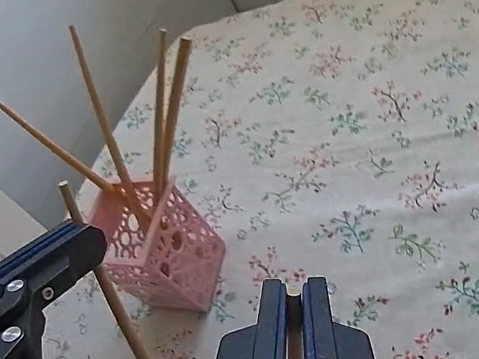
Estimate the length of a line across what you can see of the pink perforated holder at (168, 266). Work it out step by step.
Physical span ≈ 12.8 cm
Opposite edges: (112, 191), (207, 310)
Span in pixels = √((207 − 112)² + (310 − 191)²) = 152 px
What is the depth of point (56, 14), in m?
0.62
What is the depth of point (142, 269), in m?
0.30
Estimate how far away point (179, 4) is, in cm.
94.0
